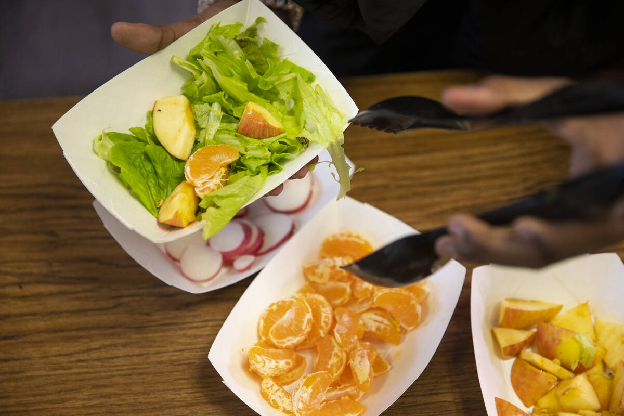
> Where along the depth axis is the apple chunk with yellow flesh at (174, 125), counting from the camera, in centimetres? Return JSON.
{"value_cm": 39}
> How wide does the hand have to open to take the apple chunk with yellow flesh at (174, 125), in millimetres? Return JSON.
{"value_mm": 26}
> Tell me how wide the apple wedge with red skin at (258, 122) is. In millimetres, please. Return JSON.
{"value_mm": 21}
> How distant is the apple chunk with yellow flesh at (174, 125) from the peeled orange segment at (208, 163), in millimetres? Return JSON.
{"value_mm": 38}
